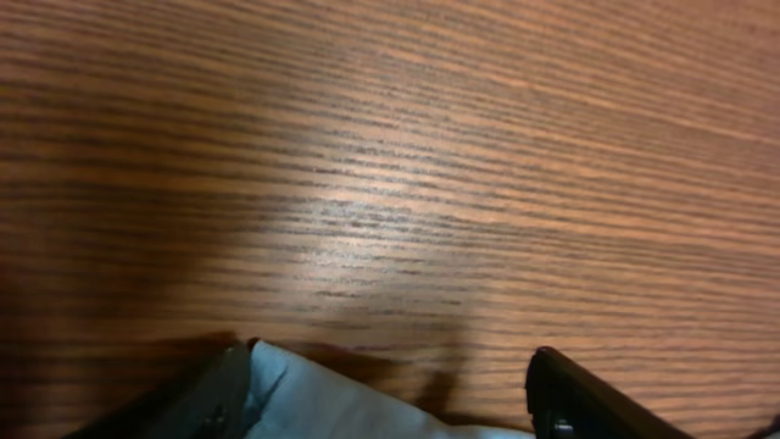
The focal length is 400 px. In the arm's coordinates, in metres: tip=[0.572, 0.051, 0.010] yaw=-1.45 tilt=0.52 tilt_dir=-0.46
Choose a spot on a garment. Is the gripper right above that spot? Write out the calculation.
Garment: at (307, 404)
Spot straight below the gripper: (371, 340)
Gap right in the image ~ -0.018 m
Gap up in the image ~ -0.012 m
Image right, in the arm's axes = (cos(yaw), sin(yaw)) = (cos(-1.45), sin(-1.45)) = (0.121, -0.993)
Image up, in the arm's axes = (-sin(yaw), cos(yaw)) = (0.993, 0.121)
Move = gap right * image right + gap up * image up = -0.018 * (0.121, -0.993) + (-0.012) * (0.993, 0.121) = (-0.014, 0.016) m
Goal = tip + move = (0.572, 0.051) + (-0.014, 0.016) = (0.558, 0.067) m
Distance to move = sqrt((-0.014)**2 + 0.016**2) = 0.021 m
Lined up (within 0.02 m)? 0.021 >= 0.02, so no
